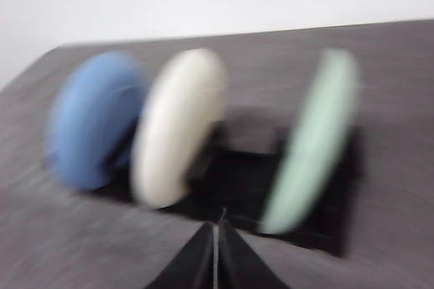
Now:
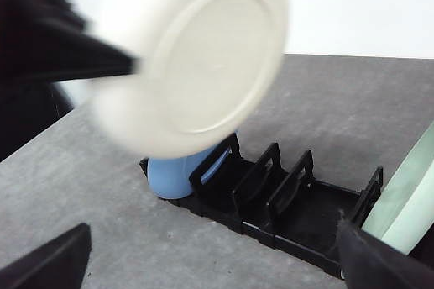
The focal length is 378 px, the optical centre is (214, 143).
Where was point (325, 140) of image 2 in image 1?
[235, 113]
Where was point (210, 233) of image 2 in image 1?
[133, 220]
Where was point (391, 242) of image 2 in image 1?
[293, 186]
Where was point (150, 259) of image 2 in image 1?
[73, 256]
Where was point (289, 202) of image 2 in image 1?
[206, 174]
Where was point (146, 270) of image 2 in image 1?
[70, 269]
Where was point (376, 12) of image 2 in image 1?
out of view
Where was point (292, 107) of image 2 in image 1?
hidden
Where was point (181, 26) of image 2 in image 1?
moved
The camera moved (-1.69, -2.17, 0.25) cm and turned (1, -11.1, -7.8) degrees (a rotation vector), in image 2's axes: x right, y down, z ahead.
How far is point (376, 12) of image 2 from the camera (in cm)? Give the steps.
In image 1: out of view, so can't triangulate
Depth by eye ≈ 70.8 cm
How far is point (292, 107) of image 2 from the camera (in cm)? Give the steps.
In image 1: hidden, so can't triangulate
Depth by eye ≈ 71.2 cm
